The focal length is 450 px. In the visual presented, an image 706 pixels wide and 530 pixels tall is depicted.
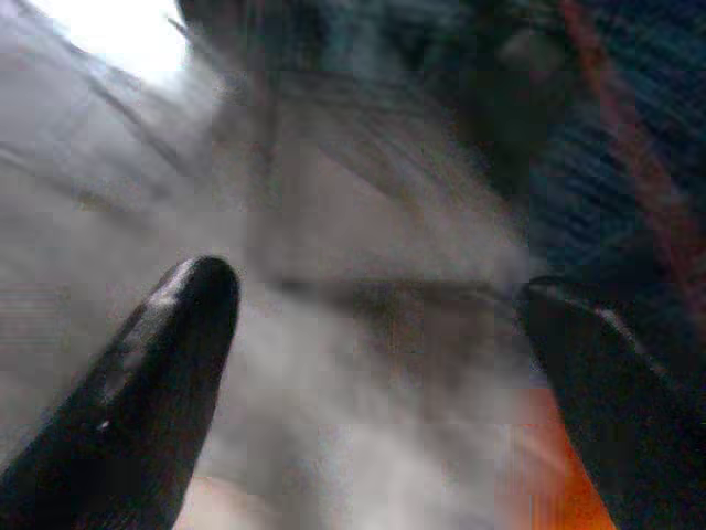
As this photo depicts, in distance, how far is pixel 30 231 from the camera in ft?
2.850

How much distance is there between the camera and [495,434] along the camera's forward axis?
85.2 cm

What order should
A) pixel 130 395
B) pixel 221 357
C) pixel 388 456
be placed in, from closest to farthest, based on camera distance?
pixel 130 395, pixel 221 357, pixel 388 456

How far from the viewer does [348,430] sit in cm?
80.1

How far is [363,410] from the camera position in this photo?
825 millimetres

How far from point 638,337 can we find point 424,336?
87.5 cm

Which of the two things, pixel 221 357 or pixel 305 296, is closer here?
pixel 221 357

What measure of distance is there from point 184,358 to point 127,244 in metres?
0.926

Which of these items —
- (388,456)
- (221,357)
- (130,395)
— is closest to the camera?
(130,395)

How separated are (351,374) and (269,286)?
0.239m

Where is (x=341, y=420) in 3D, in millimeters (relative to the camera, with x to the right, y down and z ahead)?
(-25, 280, 808)

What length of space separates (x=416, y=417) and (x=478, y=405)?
0.432 ft

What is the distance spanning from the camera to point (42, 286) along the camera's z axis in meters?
0.828

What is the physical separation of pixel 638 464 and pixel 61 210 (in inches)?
41.74

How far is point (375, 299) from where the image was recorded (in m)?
0.948

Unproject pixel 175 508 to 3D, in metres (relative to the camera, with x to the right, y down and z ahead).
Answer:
(-0.033, 0.045, 0.082)

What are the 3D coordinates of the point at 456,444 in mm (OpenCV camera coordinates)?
(185, 332, 826)

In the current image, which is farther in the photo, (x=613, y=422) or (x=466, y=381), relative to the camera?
(x=466, y=381)

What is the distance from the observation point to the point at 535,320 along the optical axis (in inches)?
3.73

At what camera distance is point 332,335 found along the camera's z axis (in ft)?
2.903

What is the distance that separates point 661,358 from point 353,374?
2.672 feet

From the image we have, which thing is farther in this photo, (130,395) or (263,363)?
(263,363)

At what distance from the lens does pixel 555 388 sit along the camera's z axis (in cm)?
8.9
